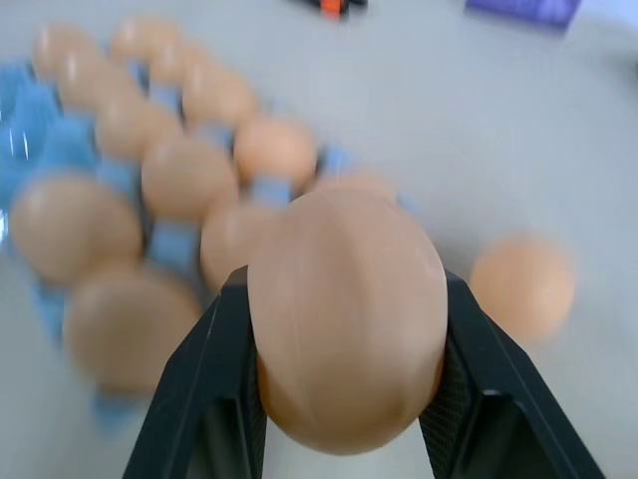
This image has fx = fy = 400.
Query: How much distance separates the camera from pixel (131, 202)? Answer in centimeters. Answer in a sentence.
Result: Looking through the camera, pixel (131, 202) is about 15.4cm away.
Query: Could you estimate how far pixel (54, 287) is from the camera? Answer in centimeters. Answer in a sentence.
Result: The z-distance from the camera to pixel (54, 287) is 12.8cm.
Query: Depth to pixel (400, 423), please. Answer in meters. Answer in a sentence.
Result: From the viewpoint of this photo, pixel (400, 423) is 0.063m away.
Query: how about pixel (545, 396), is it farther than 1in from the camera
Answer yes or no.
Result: yes
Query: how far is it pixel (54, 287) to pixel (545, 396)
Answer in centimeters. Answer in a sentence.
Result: The 3D distance between pixel (54, 287) and pixel (545, 396) comes to 13.9cm.
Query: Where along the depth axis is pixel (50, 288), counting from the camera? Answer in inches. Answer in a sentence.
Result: Relative to the camera, pixel (50, 288) sits at a depth of 5.1in.
